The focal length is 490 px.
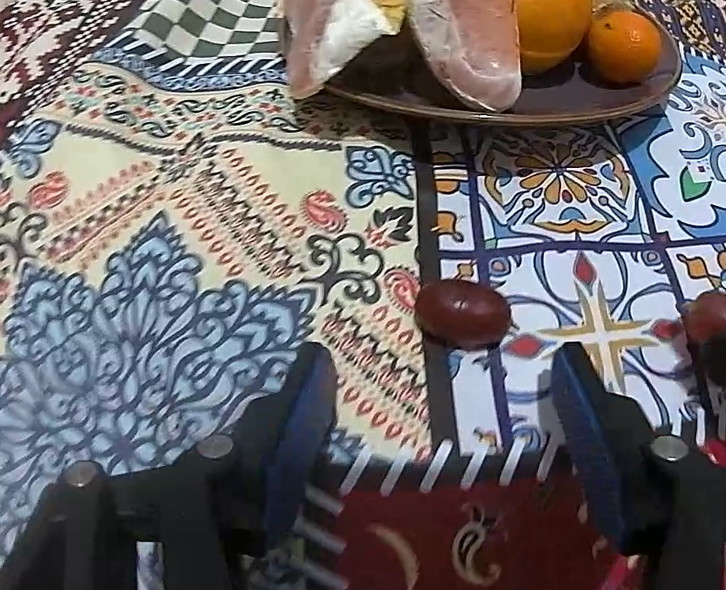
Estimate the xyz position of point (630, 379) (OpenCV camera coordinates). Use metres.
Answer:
(0.079, 0.028, 0.130)

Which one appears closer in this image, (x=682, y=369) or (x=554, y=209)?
(x=682, y=369)

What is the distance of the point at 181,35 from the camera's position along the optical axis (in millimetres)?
201

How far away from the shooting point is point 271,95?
182 millimetres

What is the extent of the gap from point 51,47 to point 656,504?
0.300 meters

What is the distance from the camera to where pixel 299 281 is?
0.488ft

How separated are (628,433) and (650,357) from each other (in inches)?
2.59

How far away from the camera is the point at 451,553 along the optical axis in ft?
0.355

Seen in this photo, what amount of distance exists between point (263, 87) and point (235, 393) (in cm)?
12.4

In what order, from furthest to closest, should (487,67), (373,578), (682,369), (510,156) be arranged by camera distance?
1. (510,156)
2. (487,67)
3. (682,369)
4. (373,578)

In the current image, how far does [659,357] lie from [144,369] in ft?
0.512

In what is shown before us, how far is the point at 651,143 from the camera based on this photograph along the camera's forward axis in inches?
6.80

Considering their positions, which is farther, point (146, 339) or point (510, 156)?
point (510, 156)

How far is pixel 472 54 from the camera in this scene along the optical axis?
0.487 ft

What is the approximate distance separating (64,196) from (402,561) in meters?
0.162

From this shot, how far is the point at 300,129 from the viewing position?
0.176m

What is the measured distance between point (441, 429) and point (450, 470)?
12mm

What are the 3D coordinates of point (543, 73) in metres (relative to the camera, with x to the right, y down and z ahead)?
(0.076, -0.095, 0.184)

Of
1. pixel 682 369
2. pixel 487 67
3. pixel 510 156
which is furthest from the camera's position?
pixel 510 156

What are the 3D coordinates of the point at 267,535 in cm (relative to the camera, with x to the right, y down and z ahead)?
(-1.7, 4.0, 7.3)

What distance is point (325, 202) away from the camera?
16.2cm

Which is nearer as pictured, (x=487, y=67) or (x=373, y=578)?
(x=373, y=578)

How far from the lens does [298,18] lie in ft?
0.560
